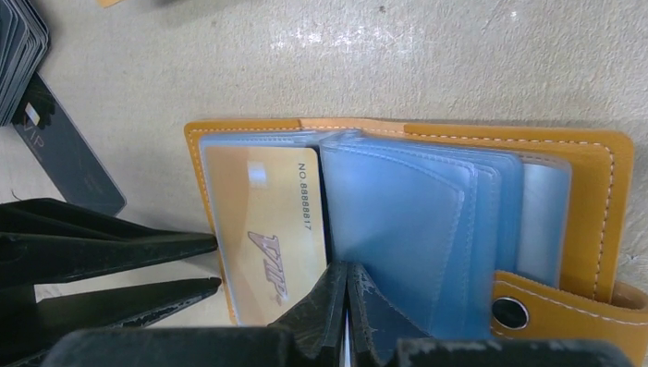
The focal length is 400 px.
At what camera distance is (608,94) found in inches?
3.92

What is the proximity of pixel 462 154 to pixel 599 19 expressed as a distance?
4.6cm

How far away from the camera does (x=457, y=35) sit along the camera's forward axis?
11.4cm

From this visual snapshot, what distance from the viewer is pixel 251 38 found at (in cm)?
15.1

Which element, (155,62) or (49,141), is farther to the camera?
(49,141)

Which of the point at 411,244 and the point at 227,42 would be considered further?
the point at 227,42

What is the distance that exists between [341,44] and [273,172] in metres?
0.050

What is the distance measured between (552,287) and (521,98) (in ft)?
0.174

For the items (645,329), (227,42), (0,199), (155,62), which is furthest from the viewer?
(0,199)

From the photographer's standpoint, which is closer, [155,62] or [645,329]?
[645,329]

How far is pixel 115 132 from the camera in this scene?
0.209m

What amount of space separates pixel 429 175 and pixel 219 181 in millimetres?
90

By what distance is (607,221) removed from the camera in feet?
0.321

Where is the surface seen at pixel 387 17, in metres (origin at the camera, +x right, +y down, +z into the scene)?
(0.020, -0.050, 0.123)

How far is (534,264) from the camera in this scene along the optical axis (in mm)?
105

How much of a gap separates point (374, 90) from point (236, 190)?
6.9 cm

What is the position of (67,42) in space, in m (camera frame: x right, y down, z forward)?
(-0.124, -0.068, 0.206)

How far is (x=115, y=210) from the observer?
23.1 centimetres

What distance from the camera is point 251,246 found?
0.552 feet

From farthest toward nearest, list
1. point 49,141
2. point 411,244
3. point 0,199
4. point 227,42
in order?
point 0,199 → point 49,141 → point 227,42 → point 411,244

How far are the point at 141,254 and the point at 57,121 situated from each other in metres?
0.118

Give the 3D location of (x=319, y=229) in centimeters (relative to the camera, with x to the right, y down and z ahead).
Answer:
(-0.1, 1.7, 14.4)

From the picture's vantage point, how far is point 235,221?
0.556 feet
